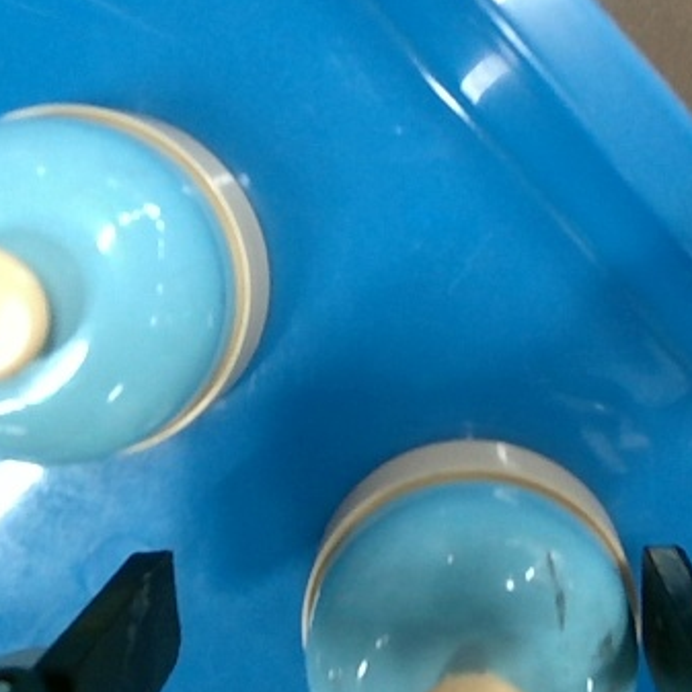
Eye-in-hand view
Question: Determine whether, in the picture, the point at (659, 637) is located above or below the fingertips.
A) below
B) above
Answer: A

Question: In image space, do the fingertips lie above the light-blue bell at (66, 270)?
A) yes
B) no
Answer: B

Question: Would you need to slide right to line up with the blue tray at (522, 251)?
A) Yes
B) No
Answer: A

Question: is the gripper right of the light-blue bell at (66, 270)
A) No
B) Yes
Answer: B

